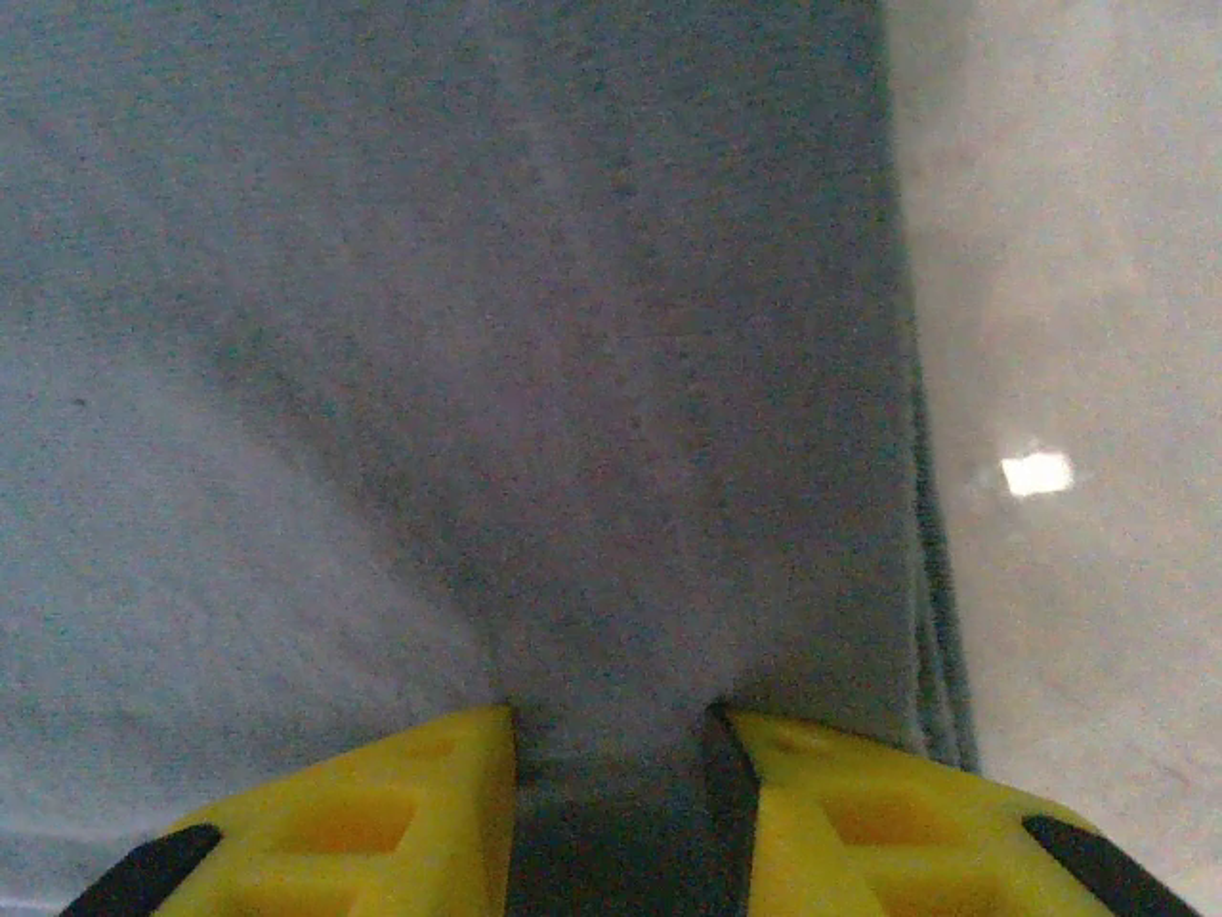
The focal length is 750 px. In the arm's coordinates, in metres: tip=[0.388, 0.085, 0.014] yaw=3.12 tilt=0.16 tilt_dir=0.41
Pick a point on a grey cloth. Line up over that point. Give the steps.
Grey cloth: at (461, 354)
Spot straight below the gripper: (614, 744)
Error right in the picture ≈ -0.014 m
Error up in the picture ≈ 0.051 m
Picture right, in the arm's axes = (cos(yaw), sin(yaw)) = (cos(3.12), sin(3.12)) = (-1.000, 0.022)
Picture up, in the arm's axes = (-sin(yaw), cos(yaw)) = (-0.022, -1.000)
Move = error right × picture right + error up × picture up = -0.014 × (-1.000, 0.022) + 0.051 × (-0.022, -1.000) = (0.013, -0.051) m
Target = tip + move = (0.388, 0.085) + (0.013, -0.051) = (0.401, 0.034) m
Length of the move = √(0.013² + (-0.051)²) = 0.053 m
Already lined up (within 0.02 m)? 0.053 ≥ 0.02, so no
